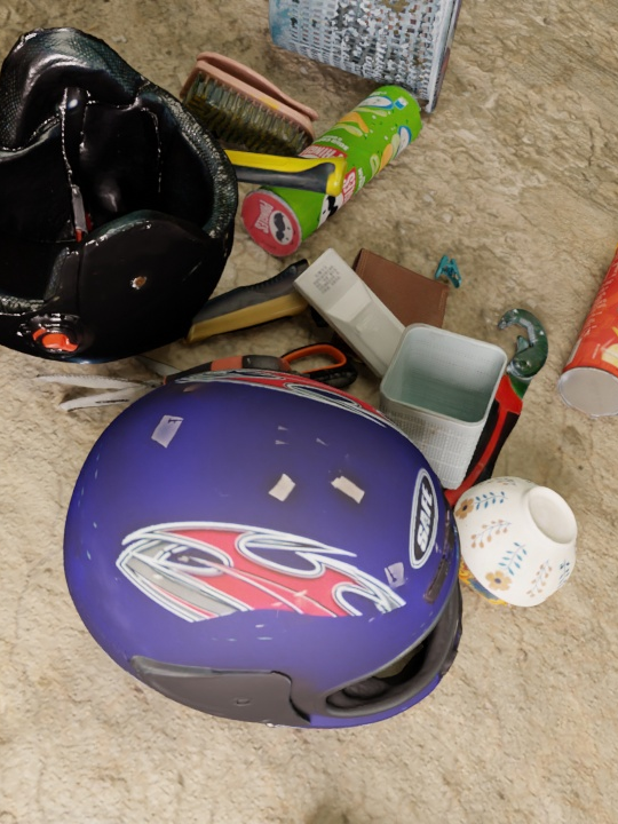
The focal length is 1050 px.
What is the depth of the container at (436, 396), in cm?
90.7
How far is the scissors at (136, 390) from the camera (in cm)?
84.9
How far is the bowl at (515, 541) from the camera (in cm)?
88.7
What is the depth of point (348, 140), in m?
1.032
